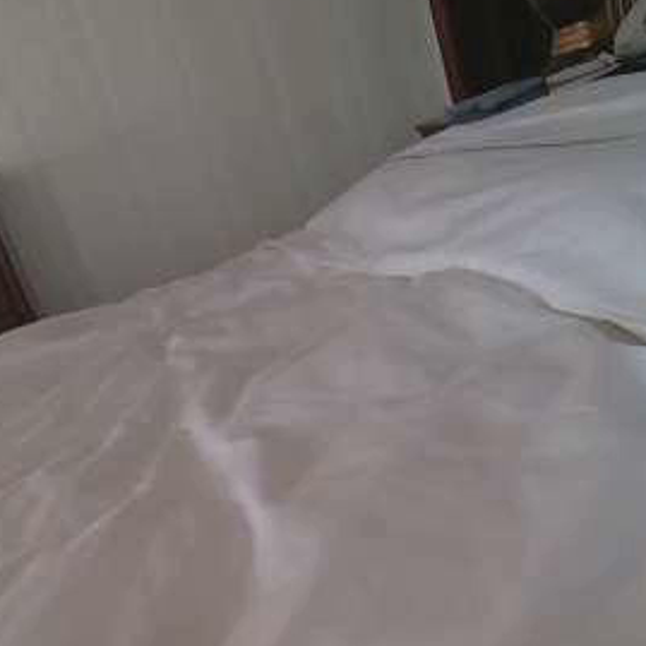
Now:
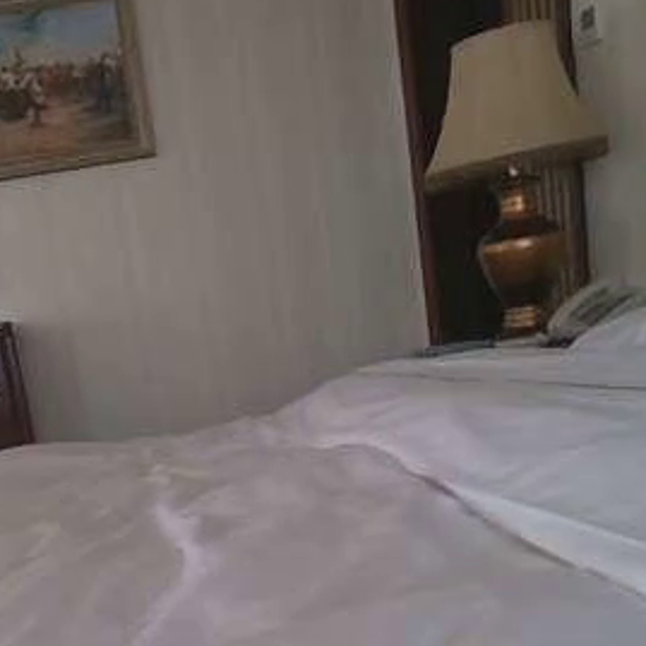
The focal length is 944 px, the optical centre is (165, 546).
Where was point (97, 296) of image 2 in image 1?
[63, 120]
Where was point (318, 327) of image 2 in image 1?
[320, 103]
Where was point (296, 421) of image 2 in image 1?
[337, 239]
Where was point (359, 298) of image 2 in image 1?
[362, 58]
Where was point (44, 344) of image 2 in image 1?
[17, 190]
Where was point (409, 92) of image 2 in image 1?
out of view
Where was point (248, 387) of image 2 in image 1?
[253, 191]
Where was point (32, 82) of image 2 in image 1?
out of view
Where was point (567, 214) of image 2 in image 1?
out of view
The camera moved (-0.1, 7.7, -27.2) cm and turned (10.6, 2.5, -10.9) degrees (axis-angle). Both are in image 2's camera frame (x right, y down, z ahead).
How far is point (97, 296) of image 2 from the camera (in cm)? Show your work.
Match in image 1: (63, 120)
Lens distortion: small
Without the rotation = (63, 120) rotated by (-10.6, -2.5, 10.9) degrees = (91, 300)
Shift in x = 91 - 97 = -6 px, too small to triangulate
Depth by eye ≈ 348.6 cm
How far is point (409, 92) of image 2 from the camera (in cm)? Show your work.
Match in image 1: out of view, so can't triangulate
Depth by eye ≈ 333.1 cm
